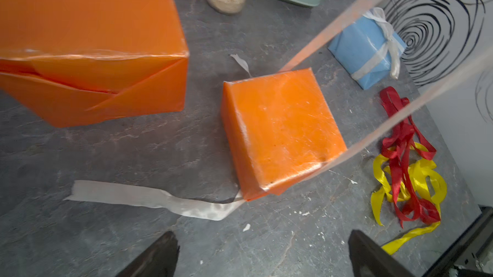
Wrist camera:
How far does the light-blue box seen at x=360, y=40 lie from the point of view of this shot? Reply in plain English. The z-distance from the camera to the light-blue box seen at x=360, y=40 is 39.8 centimetres.
How far forward must the end effector still travel before its fingertips draw level with the small orange box seen at x=284, y=138? Reply in plain English. Depth-wise, along the approach, the small orange box seen at x=284, y=138 lies in front of the fingers by 13.6 centimetres.
Which vertical adjustment, up or down in the camera picture, aims the jaws straight at the light-blue box seen at x=360, y=40? Reply in plain English. To face the light-blue box seen at x=360, y=40 head-on, the arm should shift in its camera frame up.
On which side, left or right, of the fingers is the small orange box seen at x=284, y=138? Reply in plain English. To bring the tool in line with the small orange box seen at x=284, y=138, nudge it right.
Test item: indicate whether the light-blue box seen at x=360, y=40 is located left or right of the gripper. Reply in plain English. Compared with the jaws, the light-blue box seen at x=360, y=40 is off to the right.
